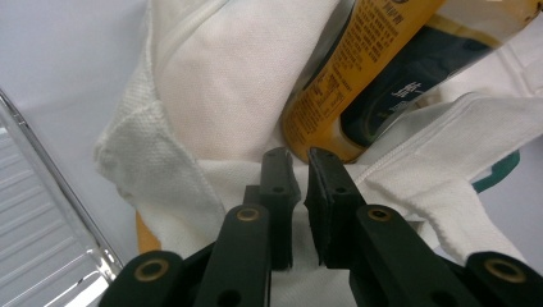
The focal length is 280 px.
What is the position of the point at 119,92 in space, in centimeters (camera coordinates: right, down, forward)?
(-9.3, -3.8, 17.0)

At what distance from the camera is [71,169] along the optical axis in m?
0.142

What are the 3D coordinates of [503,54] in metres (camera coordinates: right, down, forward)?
(0.185, -0.079, 0.219)

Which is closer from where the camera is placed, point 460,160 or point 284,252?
point 284,252

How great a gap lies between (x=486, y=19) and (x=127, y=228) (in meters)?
0.168

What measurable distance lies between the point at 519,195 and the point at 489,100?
187 millimetres

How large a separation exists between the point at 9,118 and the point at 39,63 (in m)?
0.040

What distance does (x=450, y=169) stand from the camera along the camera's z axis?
11.8 cm

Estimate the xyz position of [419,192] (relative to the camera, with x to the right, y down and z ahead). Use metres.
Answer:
(0.061, 0.016, 0.115)

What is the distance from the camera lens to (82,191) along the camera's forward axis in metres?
0.139

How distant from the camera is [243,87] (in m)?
0.115

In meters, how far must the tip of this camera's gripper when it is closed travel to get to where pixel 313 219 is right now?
0.028

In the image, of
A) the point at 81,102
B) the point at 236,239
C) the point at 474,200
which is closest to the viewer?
the point at 236,239

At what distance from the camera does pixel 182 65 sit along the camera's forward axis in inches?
4.43

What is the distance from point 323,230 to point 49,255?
0.124 m

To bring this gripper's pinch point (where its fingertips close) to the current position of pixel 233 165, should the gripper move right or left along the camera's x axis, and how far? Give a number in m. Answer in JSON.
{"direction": "left", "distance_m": 0.024}

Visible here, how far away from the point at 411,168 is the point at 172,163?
9.6 cm

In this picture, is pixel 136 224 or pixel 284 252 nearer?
pixel 284 252

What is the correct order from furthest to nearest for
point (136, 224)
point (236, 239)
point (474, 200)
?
point (136, 224) > point (474, 200) > point (236, 239)

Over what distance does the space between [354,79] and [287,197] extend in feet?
0.250

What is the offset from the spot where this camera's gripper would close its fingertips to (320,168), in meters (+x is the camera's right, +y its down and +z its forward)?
(0.006, -0.003, -0.023)

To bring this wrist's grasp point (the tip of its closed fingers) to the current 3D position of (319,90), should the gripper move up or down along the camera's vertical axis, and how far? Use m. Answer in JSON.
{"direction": "up", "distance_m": 0.041}

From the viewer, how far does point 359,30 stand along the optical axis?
4.52 inches

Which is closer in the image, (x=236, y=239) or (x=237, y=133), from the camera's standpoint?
(x=236, y=239)

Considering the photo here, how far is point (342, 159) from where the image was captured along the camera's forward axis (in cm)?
16.9

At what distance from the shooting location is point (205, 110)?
0.365 ft

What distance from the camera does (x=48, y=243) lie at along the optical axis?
0.409 ft
